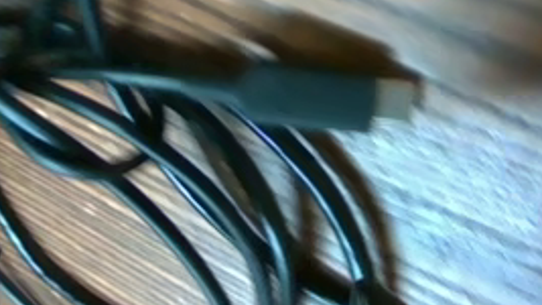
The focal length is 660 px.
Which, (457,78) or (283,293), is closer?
(457,78)

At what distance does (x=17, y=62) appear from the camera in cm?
14.2

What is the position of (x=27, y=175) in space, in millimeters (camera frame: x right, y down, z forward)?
(-68, 7, 179)

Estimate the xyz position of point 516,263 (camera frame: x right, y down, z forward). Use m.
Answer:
(0.044, 0.019, 0.130)

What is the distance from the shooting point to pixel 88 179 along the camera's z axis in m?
0.17

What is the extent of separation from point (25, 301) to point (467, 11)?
0.535 feet

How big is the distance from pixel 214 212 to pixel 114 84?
36 millimetres

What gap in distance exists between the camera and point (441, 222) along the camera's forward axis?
13.2 centimetres

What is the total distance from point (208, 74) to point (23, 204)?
8.5 cm

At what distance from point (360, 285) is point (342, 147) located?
41 millimetres

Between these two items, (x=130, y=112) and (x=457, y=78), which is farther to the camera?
(x=130, y=112)

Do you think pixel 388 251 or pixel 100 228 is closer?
pixel 388 251

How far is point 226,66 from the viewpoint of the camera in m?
0.13

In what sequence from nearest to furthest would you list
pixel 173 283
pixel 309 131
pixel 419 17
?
1. pixel 419 17
2. pixel 309 131
3. pixel 173 283

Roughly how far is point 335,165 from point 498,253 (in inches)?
1.29

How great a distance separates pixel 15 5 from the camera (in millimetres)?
150

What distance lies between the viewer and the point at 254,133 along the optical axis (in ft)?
0.46

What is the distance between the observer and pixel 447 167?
4.95 inches

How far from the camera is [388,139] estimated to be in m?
0.13

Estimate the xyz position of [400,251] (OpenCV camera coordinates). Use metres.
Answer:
(0.025, 0.019, 0.139)

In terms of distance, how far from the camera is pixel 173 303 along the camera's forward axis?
178mm

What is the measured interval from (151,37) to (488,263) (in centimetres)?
7.9

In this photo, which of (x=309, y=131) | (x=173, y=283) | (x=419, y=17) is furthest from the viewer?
(x=173, y=283)
